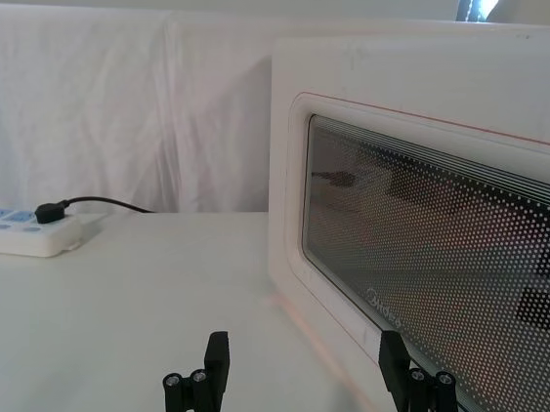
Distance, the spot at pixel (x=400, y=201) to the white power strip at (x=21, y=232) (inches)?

18.7 inches

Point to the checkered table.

checkered table not visible

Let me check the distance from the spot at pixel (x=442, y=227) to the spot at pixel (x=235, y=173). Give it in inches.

20.2 inches

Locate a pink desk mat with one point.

not in frame

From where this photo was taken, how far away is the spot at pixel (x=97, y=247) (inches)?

20.5 inches

